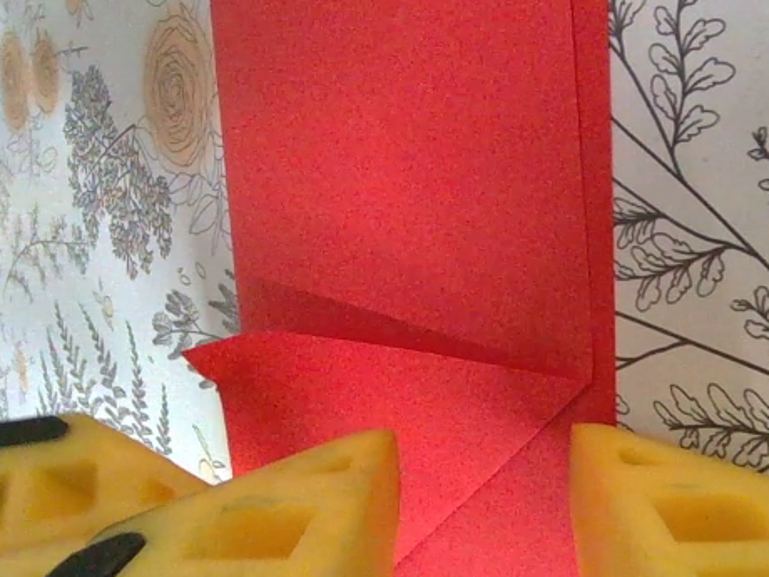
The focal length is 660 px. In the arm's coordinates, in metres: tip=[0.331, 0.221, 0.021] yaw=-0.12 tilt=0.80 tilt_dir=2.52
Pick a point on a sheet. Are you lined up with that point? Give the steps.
Sheet: pixel (390, 64)
Going straight down, the gripper lands at: (528, 439)
Error right in the picture ≈ -0.028 m
Error up in the picture ≈ 0.060 m
Picture right, in the arm's axes = (cos(yaw), sin(yaw)) = (cos(-0.12), sin(-0.12)) = (0.993, -0.120)
Picture up, in the arm's axes = (-sin(yaw), cos(yaw)) = (0.120, 0.993)
Move = error right × picture right + error up × picture up = -0.028 × (0.993, -0.120) + 0.060 × (0.120, 0.993) = (-0.021, 0.063) m
New position = tip + move = (0.331, 0.221) + (-0.021, 0.063) = (0.310, 0.284) m
Length of the move = √((-0.021)² + 0.063²) = 0.066 m
Lined up (within 0.02 m)? 0.066 ≥ 0.02, so no
